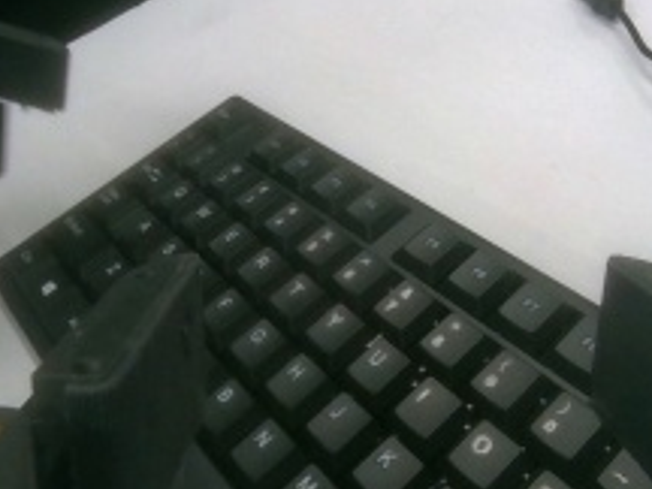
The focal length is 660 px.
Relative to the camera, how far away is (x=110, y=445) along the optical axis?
6.8cm

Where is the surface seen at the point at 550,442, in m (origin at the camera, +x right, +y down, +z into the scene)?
(0.053, 0.047, 0.153)

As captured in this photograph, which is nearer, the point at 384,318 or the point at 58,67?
the point at 384,318

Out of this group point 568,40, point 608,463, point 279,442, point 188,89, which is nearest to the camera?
point 608,463

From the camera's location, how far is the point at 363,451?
0.167 meters

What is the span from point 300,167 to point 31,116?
7.76 inches

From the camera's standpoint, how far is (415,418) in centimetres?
16.7

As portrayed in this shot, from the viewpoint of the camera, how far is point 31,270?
0.246 m

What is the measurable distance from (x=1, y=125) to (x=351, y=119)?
0.513 ft

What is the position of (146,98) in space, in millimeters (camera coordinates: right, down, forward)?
(-94, -77, 347)

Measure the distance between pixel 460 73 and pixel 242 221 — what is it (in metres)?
0.132

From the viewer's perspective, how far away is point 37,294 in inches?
9.33

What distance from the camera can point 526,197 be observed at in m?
0.240

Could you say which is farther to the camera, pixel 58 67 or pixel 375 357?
pixel 58 67

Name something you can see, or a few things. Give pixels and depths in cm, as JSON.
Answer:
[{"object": "keys", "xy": [381, 345], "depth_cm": 18.3}]

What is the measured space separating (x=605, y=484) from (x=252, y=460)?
8.6 cm

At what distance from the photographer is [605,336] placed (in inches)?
4.01

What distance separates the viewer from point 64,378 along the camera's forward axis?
6.9 cm
